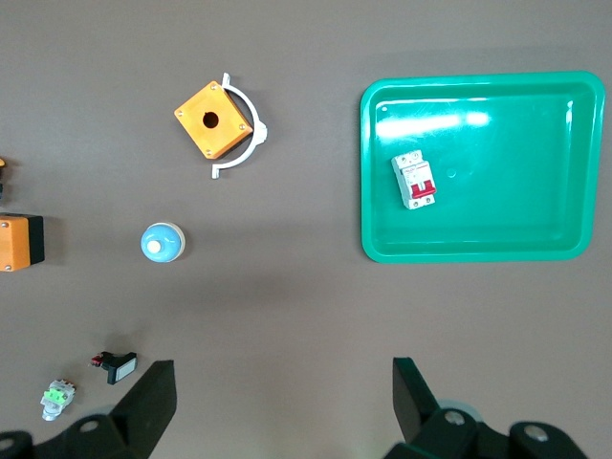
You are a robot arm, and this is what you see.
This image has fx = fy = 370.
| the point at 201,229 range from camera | 58.8 cm. |
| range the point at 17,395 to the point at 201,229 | 46.6 cm. |
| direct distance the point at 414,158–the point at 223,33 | 33.0 cm. |
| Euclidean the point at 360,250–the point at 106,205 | 41.2 cm. |
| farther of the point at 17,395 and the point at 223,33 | The point at 17,395. |
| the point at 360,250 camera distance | 57.9 cm. |
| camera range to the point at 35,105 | 56.9 cm. |
